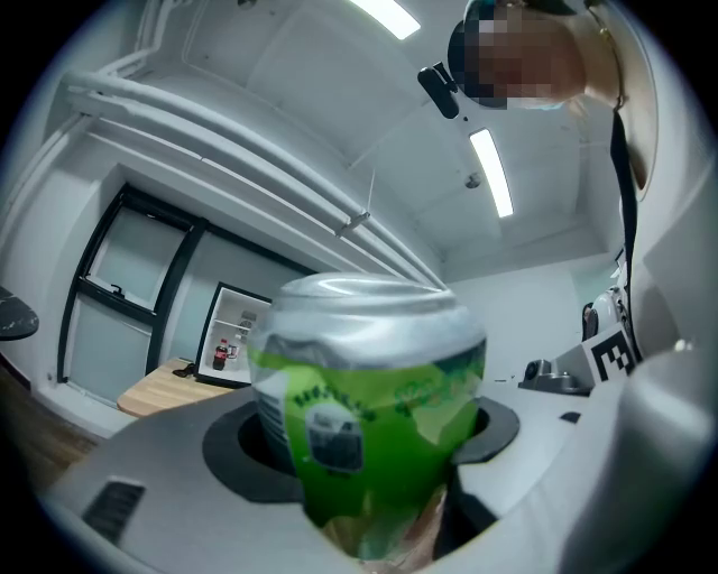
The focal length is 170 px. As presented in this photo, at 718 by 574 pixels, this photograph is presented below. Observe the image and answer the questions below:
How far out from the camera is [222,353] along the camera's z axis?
66.8cm

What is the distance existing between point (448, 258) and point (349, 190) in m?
2.461

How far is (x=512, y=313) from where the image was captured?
2039 millimetres

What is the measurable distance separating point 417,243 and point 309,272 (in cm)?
181.0

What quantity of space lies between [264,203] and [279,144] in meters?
0.639

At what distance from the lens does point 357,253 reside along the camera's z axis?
171.4cm

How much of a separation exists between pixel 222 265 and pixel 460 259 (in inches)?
142.05

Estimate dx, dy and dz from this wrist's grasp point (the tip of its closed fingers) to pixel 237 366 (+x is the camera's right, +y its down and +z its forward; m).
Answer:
(-0.651, 0.351, 0.613)

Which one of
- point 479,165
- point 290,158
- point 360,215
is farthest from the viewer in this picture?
point 479,165

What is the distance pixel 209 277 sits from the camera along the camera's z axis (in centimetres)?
110.0

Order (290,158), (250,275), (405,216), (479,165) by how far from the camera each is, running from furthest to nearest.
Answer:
1. (405,216)
2. (479,165)
3. (250,275)
4. (290,158)

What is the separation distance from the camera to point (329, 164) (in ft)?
5.153

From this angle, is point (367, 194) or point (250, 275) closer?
point (250, 275)

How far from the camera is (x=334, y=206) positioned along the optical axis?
125.0cm

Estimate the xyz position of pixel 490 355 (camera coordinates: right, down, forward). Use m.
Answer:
(1.942, 1.007, 2.063)

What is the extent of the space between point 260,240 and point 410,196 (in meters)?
2.046

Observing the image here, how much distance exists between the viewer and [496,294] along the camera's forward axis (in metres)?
2.305

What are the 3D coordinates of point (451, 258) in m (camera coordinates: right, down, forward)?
(1.834, -0.613, 3.148)

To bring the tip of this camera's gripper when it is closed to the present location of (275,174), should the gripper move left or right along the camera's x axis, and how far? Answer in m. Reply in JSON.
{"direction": "left", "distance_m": 0.576}

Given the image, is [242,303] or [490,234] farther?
[490,234]

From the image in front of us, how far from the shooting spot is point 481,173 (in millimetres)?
1636

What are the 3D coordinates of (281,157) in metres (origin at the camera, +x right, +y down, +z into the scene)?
(-0.465, -0.770, 0.789)

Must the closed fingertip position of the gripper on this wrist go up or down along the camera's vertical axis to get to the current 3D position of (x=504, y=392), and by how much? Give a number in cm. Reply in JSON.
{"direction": "down", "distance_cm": 141.4}

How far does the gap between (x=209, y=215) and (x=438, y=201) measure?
2728mm

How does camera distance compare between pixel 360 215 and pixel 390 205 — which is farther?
pixel 390 205

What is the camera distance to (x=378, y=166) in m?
1.864

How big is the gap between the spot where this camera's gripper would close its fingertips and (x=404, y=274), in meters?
1.903
